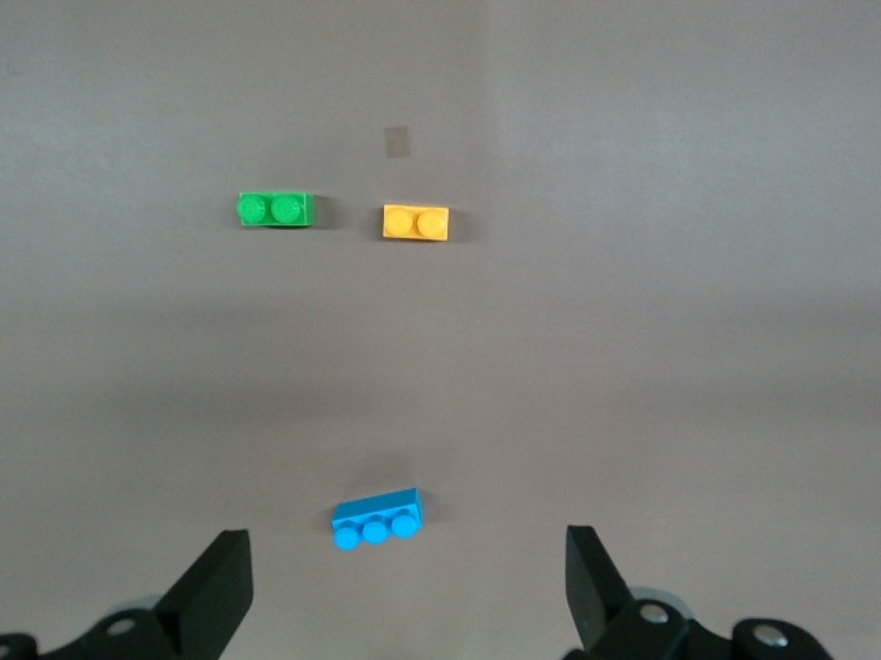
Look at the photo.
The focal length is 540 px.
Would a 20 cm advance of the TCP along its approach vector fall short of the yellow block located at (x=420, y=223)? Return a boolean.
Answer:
true
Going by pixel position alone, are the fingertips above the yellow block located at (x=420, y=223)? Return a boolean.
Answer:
false
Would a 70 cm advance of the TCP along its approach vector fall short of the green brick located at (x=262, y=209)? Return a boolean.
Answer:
false
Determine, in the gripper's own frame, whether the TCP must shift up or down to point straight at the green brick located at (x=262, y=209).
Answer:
up
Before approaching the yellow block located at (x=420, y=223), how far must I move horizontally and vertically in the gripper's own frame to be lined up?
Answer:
left: 1.3 cm and up: 13.8 cm
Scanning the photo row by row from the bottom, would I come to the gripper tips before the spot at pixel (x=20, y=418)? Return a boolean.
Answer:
true
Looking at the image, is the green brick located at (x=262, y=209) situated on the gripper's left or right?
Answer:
left
